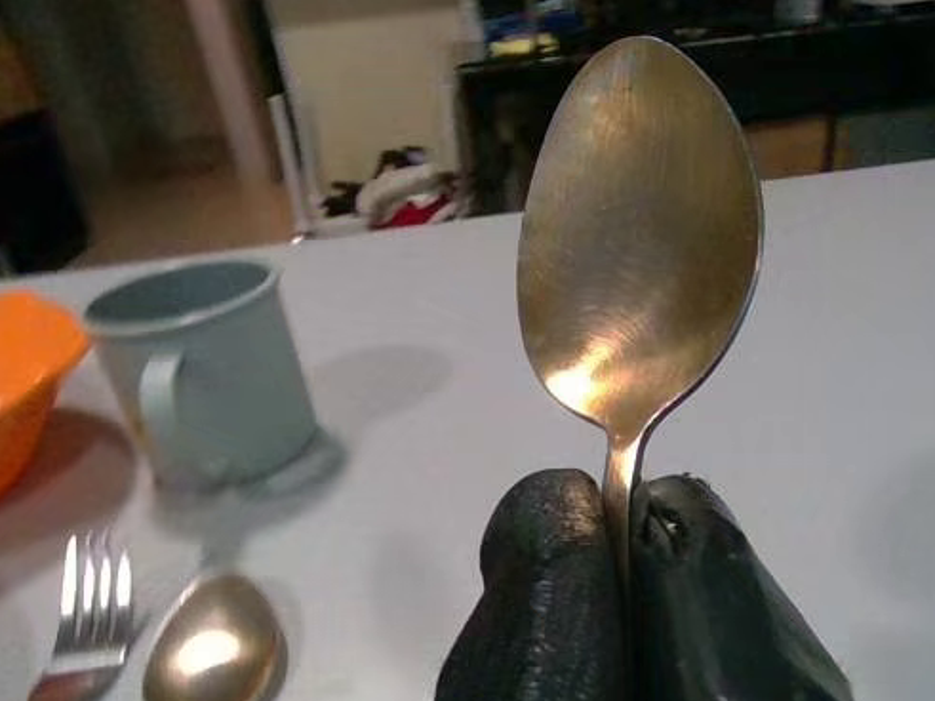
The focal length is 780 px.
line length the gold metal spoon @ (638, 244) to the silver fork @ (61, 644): 23.9 cm
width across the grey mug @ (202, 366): 7.1 cm
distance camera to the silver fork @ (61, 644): 25.1 cm
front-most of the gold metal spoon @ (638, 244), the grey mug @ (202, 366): the gold metal spoon
